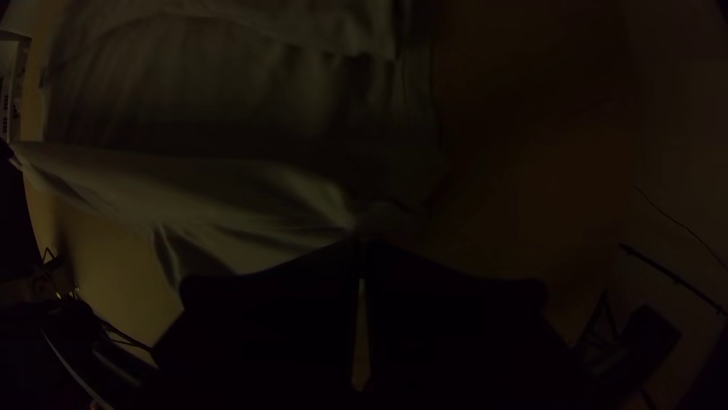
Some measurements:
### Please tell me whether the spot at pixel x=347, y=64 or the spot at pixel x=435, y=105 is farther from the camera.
The spot at pixel x=435, y=105

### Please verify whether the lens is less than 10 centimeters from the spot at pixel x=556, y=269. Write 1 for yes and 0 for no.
0

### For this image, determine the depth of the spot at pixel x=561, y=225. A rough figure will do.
Roughly 20 centimeters

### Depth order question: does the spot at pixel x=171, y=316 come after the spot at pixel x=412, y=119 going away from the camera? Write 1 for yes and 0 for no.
1

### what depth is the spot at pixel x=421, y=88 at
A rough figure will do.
Roughly 18 centimeters

